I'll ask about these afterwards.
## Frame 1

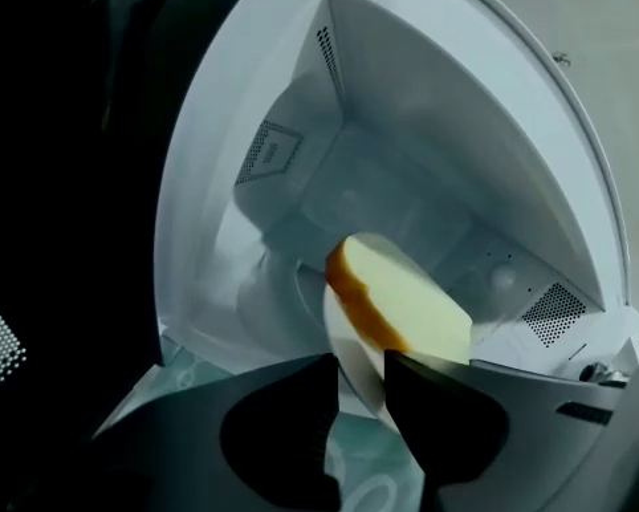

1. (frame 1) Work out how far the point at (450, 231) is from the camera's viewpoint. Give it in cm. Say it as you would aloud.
thirty centimetres
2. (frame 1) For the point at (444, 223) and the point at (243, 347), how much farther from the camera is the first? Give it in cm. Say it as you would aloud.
eighteen centimetres
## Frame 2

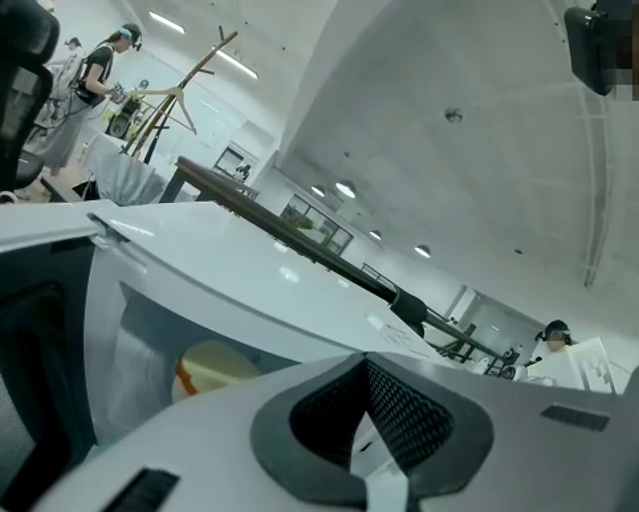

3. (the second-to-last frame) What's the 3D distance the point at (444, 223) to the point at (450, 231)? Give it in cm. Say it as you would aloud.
two centimetres
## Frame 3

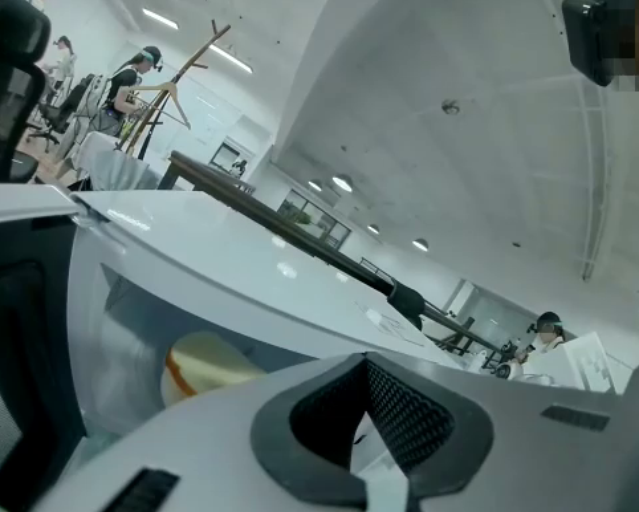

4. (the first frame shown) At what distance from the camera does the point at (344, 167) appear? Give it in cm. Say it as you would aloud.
thirty centimetres
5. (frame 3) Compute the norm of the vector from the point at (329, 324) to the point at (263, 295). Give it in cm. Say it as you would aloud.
six centimetres
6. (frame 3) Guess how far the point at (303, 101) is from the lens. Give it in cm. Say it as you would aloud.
one hundred ninety-four centimetres
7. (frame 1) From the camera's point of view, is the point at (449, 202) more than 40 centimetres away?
no
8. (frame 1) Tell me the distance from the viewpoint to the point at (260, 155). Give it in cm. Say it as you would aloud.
seventeen centimetres
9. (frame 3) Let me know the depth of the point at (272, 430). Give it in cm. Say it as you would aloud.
five centimetres
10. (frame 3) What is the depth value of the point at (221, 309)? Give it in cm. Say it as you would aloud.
fourteen centimetres
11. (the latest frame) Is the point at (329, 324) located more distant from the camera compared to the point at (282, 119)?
no
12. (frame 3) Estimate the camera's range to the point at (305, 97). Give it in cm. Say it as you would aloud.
one hundred eighty-four centimetres
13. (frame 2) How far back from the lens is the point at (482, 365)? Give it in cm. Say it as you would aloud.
one hundred two centimetres
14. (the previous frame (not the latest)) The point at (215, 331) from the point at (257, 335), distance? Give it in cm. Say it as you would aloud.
three centimetres
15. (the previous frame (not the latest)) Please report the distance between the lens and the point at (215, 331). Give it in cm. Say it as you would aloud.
fourteen centimetres
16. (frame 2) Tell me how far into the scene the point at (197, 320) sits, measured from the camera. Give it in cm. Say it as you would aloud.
fourteen centimetres
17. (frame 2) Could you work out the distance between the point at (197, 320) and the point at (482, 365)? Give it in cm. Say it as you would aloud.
one hundred sixty-eight centimetres
